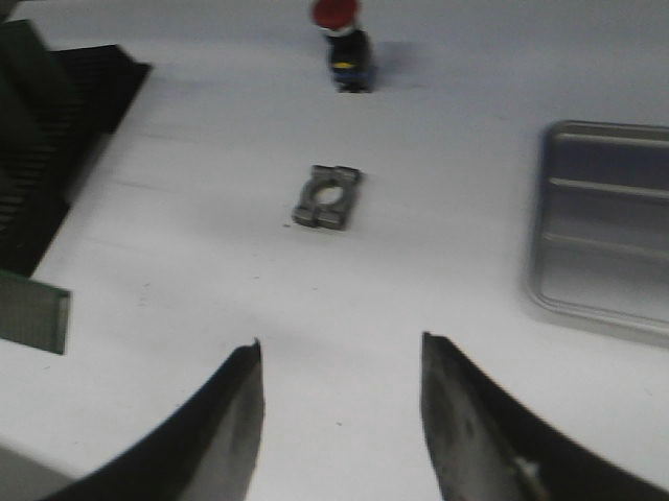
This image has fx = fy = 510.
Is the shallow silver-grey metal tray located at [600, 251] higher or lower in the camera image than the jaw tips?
higher
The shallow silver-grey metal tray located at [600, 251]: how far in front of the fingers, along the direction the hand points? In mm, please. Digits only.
214
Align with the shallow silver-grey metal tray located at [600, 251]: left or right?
right
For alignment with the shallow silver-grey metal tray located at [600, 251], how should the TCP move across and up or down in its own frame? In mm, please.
right by 169, then down by 54
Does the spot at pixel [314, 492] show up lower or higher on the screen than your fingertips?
lower
